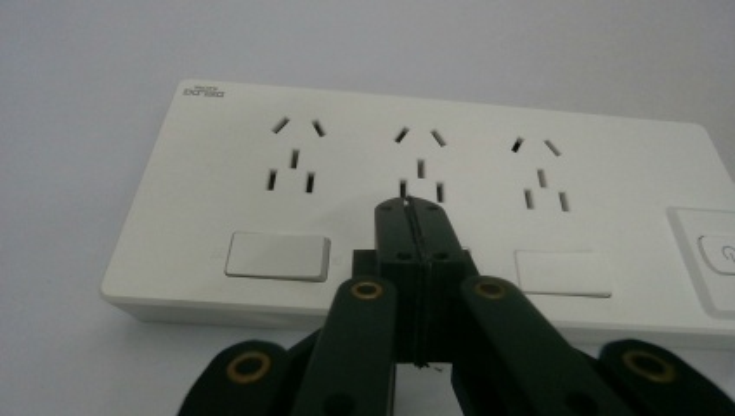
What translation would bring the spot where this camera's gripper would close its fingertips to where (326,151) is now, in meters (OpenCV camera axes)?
(-0.024, -0.027, 0.019)

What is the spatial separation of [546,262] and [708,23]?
0.228 m

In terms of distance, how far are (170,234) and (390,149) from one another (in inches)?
3.03

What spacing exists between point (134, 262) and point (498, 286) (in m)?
0.100

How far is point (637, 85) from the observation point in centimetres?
19.8

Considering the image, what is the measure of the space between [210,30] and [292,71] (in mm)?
51

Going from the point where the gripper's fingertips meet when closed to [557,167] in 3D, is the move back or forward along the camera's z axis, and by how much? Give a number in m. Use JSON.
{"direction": "forward", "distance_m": 0.025}

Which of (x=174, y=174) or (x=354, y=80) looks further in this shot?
(x=354, y=80)

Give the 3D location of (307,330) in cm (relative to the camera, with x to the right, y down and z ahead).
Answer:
(-1.8, 3.5, 10.9)

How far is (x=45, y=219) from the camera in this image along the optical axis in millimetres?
138

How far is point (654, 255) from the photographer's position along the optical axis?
0.407 feet

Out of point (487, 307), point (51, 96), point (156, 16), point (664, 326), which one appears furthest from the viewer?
point (156, 16)

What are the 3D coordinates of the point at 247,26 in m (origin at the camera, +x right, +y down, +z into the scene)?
(-0.063, -0.095, 0.195)

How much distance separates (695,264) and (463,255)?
0.096 meters

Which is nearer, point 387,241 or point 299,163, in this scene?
point 387,241

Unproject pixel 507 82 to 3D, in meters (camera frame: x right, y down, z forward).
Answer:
(0.071, -0.064, 0.191)

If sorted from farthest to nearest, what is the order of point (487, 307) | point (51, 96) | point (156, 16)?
1. point (156, 16)
2. point (51, 96)
3. point (487, 307)

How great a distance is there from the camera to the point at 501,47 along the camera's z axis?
0.668ft

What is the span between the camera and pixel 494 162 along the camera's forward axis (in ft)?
0.449

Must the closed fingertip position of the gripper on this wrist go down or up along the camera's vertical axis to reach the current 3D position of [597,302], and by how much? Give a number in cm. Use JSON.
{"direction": "down", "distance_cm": 2.1}

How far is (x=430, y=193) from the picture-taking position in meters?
0.128

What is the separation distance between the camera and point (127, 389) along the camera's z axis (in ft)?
0.376

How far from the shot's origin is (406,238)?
86mm

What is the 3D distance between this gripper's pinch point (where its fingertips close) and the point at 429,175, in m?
0.028

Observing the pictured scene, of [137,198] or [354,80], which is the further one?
[354,80]

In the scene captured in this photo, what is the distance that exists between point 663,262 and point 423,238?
0.307 feet

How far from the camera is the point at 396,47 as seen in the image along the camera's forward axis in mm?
197
